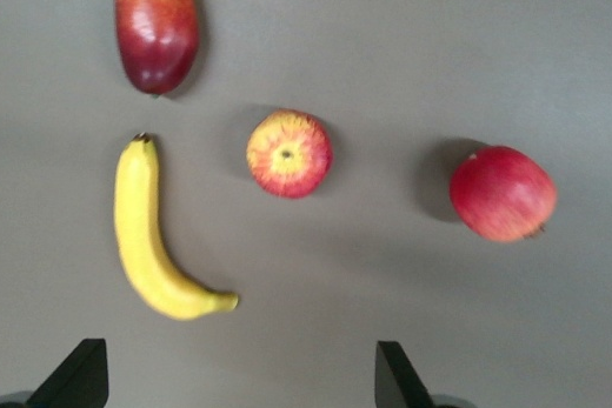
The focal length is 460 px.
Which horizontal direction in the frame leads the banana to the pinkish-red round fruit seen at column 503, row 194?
right
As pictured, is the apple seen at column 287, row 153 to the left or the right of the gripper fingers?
right
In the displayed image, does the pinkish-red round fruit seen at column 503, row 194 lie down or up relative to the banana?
up
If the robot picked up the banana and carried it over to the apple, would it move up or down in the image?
up
